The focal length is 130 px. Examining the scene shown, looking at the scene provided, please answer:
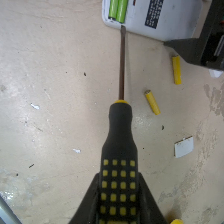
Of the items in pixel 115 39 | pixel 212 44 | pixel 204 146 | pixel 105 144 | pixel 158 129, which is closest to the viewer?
pixel 105 144

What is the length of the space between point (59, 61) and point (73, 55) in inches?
0.65

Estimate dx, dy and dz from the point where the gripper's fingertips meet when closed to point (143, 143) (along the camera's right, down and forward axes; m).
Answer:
(0.054, 0.005, 0.134)

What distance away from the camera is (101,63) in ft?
0.55

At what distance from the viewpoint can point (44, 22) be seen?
138mm

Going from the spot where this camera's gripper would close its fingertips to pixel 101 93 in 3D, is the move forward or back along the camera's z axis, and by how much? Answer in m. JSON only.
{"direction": "forward", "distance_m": 0.083}

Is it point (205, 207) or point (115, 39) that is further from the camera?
point (205, 207)

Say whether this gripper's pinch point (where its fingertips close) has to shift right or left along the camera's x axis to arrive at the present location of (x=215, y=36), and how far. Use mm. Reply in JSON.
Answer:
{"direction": "right", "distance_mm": 83}

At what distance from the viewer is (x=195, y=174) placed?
313 millimetres

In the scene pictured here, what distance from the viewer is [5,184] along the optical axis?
0.577 feet

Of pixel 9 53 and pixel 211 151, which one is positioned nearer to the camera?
pixel 9 53

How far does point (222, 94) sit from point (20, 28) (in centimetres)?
35.6

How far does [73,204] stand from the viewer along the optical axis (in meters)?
0.22

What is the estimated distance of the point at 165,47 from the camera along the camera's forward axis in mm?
187

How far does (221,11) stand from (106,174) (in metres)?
0.14

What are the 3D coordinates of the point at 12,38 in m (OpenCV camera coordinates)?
(-0.102, -0.071, 0.134)

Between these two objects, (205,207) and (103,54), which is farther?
(205,207)

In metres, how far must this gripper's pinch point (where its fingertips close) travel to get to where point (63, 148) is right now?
0.12

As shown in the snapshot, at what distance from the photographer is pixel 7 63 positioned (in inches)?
5.47

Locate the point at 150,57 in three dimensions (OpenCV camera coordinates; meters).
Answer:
(0.057, -0.076, 0.184)

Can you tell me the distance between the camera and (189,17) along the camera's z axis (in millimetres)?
164

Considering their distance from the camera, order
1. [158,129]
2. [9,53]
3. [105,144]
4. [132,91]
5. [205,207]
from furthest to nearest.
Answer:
1. [205,207]
2. [158,129]
3. [132,91]
4. [9,53]
5. [105,144]

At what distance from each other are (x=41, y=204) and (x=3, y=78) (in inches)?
6.95

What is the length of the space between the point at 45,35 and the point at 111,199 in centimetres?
16.0

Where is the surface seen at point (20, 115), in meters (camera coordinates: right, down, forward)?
(-0.109, 0.004, 0.157)

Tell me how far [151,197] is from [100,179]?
0.089 feet

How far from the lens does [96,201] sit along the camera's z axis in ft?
0.21
